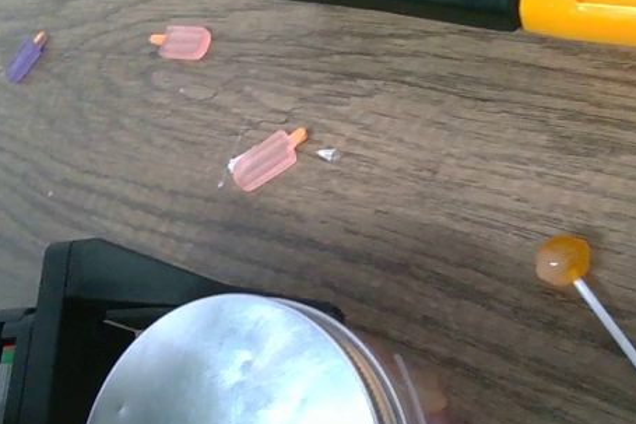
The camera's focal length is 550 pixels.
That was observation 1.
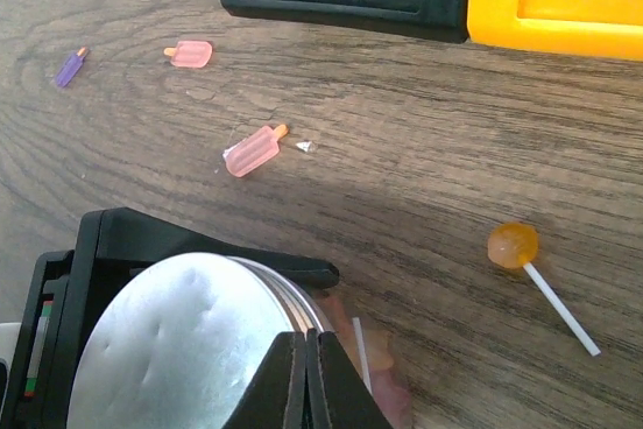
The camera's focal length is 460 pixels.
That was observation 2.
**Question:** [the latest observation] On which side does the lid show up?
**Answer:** Left.

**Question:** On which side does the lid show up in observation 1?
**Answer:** Left.

